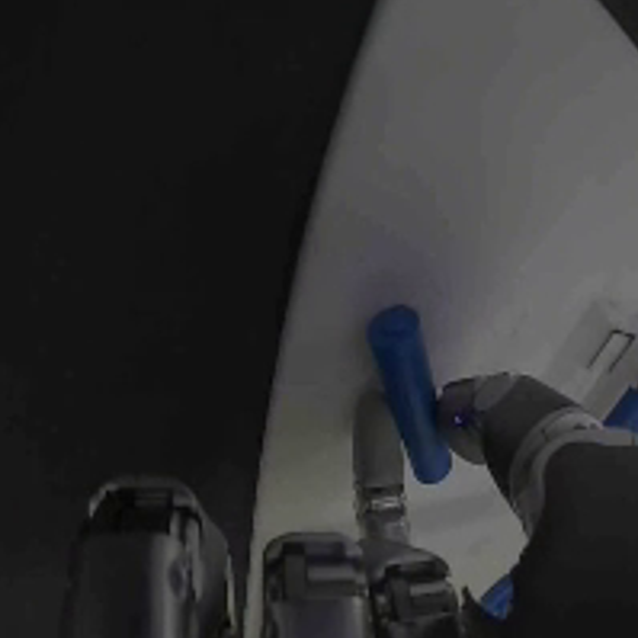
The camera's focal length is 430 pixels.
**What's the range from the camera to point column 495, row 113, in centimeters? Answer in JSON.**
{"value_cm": 9.7}

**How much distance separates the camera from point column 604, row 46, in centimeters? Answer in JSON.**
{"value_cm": 9.1}

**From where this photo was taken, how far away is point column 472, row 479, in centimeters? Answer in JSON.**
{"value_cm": 18.8}

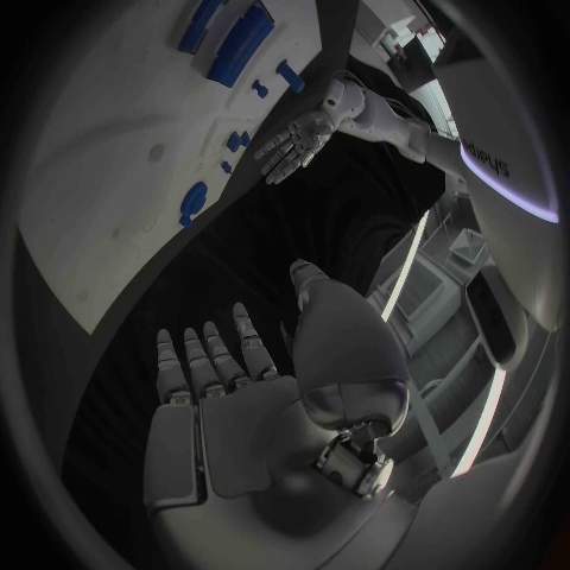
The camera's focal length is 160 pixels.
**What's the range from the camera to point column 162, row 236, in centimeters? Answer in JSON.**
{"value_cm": 23.4}

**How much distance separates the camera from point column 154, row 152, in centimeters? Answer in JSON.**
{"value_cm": 9.4}

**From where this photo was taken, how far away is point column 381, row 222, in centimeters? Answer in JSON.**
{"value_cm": 111.5}

